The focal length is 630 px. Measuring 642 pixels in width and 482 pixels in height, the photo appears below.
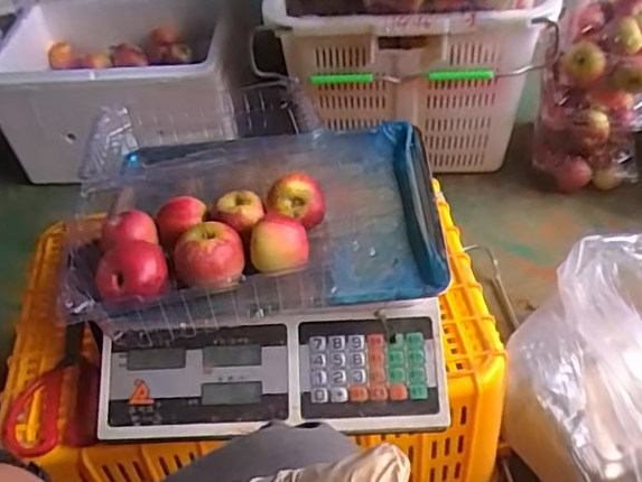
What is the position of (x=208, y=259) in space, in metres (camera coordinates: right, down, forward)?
(-0.098, 0.016, 0.550)

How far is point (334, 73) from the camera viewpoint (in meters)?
1.050

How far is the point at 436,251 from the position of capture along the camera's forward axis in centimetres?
58.6

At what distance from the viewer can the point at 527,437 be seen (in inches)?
30.76

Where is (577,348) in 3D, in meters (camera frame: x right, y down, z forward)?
(0.332, 0.138, 0.816)

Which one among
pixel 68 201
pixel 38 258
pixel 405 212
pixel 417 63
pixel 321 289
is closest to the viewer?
pixel 321 289

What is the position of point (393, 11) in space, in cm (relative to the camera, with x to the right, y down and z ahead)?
(11.6, -36.4, 100.1)

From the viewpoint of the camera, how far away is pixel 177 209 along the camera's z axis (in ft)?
1.965

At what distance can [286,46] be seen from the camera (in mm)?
1058

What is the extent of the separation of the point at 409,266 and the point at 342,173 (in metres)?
0.151

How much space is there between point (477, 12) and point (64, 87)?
72.5cm

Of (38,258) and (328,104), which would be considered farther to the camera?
(328,104)

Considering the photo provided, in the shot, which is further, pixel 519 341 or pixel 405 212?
pixel 519 341

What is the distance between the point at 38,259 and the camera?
799 millimetres

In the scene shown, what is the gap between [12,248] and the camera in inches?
46.70

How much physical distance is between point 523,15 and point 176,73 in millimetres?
593

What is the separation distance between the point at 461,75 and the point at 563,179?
29.3 cm

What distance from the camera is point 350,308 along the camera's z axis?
1.940ft

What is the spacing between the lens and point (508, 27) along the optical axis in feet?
3.174

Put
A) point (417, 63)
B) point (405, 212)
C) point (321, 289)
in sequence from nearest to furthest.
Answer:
point (321, 289) < point (405, 212) < point (417, 63)

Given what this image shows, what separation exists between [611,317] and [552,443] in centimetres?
18.3

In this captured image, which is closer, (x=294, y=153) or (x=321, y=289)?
(x=321, y=289)

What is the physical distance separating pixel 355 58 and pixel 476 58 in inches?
7.94
